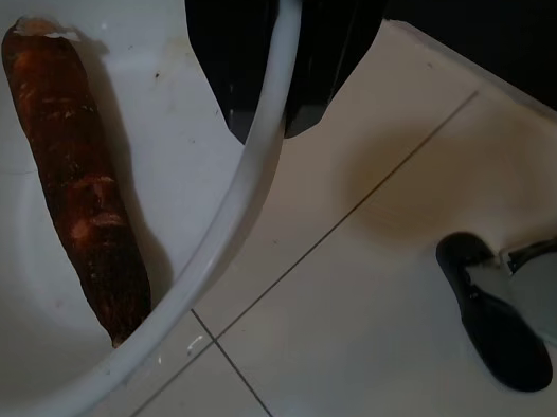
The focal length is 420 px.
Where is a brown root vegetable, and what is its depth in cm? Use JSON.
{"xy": [82, 209], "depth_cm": 12.5}
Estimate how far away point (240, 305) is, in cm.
65.9
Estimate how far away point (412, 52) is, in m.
0.699
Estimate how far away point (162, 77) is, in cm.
14.8
